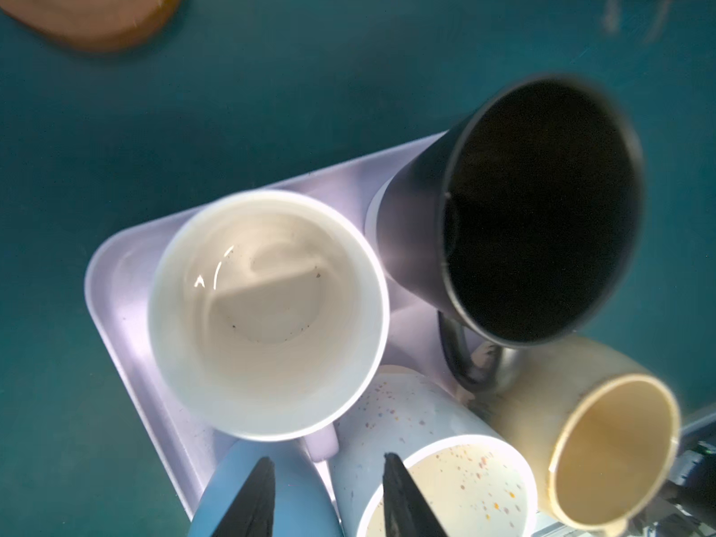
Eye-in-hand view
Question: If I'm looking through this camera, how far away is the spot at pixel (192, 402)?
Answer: Around 9.7 centimeters.

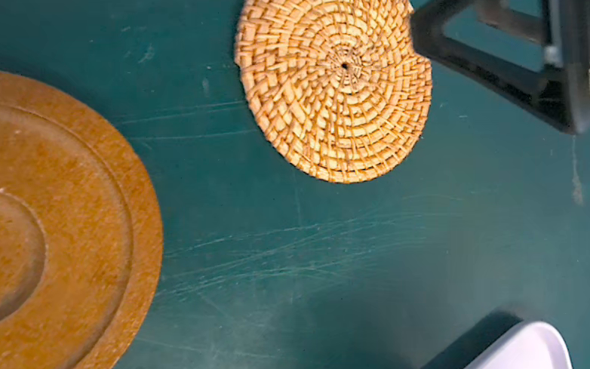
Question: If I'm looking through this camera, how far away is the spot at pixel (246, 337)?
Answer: Around 22.8 centimeters.

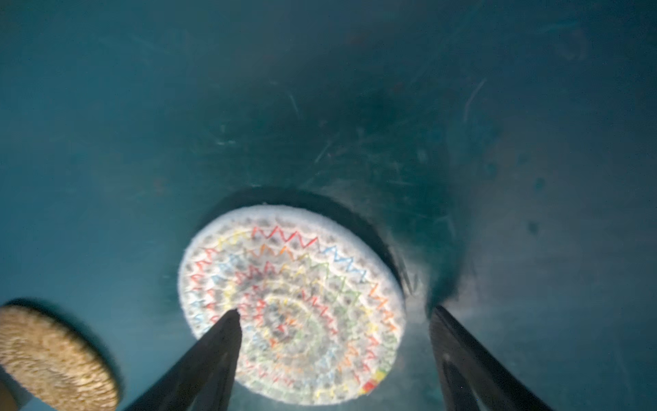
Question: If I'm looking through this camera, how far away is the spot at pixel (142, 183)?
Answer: Around 10.5 centimeters.

